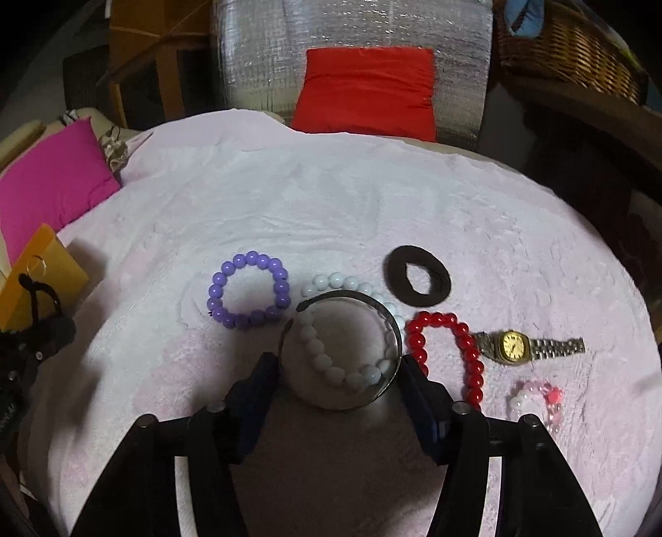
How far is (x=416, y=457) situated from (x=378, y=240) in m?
0.150

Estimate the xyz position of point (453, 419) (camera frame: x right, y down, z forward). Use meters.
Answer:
(0.037, 0.040, 0.066)

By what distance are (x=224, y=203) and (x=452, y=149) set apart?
507mm

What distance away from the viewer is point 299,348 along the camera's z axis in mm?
119

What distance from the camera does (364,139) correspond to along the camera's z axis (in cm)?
40.6

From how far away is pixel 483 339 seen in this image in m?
0.135

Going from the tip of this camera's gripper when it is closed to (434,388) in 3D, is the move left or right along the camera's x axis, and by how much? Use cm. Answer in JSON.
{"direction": "right", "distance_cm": 3.6}

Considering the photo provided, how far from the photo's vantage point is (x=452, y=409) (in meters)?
0.070

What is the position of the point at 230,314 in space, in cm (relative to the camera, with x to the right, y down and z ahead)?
(-6.3, 1.4, 14.4)

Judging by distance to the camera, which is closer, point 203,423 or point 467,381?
point 203,423

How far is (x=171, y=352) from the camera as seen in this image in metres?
0.129

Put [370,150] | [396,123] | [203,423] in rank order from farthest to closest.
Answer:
[396,123], [370,150], [203,423]

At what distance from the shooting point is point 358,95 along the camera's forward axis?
0.543 metres

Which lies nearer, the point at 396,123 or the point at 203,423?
the point at 203,423

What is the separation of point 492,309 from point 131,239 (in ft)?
1.163

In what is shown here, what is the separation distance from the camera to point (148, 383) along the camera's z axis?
0.115 meters

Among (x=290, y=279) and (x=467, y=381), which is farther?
(x=290, y=279)

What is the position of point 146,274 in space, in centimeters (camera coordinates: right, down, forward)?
(-16.1, -1.5, 17.4)

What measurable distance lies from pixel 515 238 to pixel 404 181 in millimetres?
141

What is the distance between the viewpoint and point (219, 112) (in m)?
0.488

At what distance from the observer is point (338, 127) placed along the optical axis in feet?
1.854

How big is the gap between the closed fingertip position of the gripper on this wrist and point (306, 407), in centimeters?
3.0

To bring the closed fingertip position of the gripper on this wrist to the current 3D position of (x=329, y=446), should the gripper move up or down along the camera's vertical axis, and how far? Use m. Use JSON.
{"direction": "down", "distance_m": 0.033}

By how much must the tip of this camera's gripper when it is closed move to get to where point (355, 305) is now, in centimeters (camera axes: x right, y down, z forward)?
(1.0, -2.9, 0.9)

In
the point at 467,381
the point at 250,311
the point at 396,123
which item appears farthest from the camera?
the point at 396,123

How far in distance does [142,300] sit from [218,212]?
0.119 m

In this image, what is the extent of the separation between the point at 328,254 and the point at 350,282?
35 millimetres
